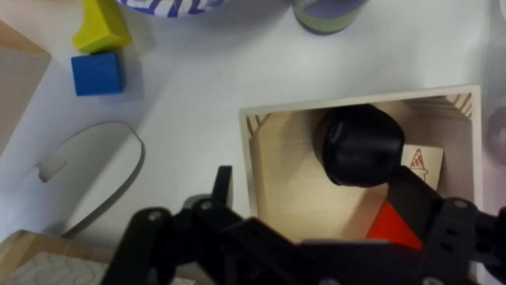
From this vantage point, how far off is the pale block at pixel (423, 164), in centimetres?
19.1 centimetres

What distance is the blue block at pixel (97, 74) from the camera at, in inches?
8.6 inches

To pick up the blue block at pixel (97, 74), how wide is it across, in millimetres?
36 millimetres

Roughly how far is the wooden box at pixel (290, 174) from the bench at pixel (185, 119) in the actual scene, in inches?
3.8 inches

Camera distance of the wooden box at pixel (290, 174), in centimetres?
23.1 centimetres

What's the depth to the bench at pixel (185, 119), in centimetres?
23.5 centimetres

